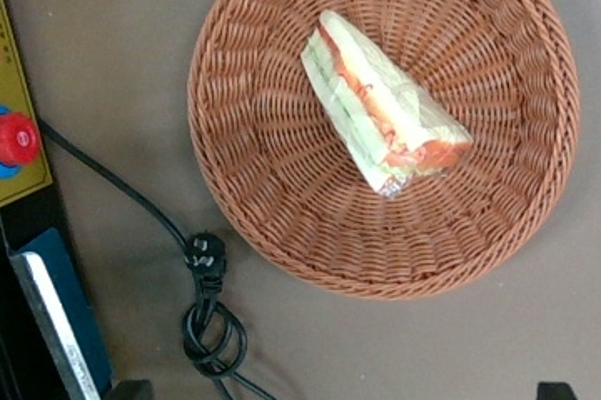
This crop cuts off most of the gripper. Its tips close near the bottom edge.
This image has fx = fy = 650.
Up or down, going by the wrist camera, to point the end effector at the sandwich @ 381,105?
up

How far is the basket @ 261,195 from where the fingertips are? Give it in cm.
38.8

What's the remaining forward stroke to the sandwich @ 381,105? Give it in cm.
27.8

